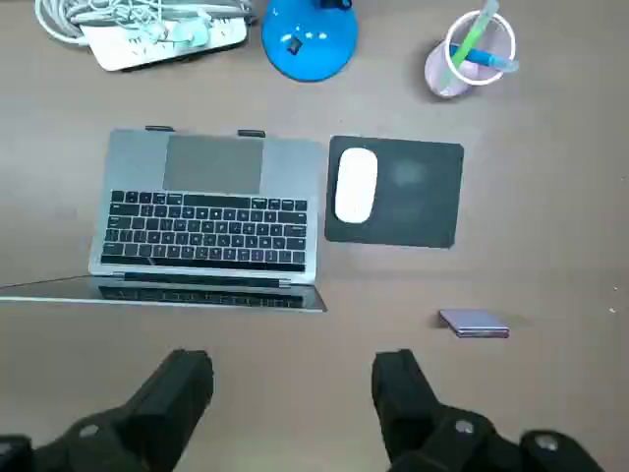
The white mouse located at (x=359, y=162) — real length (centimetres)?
approximately 11.0 centimetres

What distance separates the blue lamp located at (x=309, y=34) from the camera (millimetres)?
approximately 549 millimetres

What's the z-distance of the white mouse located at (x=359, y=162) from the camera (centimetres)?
approximately 56.6 centimetres

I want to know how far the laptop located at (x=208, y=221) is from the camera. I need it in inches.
approximately 20.8 inches

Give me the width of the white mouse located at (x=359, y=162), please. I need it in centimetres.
approximately 5.6 centimetres

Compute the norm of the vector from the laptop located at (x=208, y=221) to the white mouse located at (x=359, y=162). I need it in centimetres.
approximately 23.4 centimetres

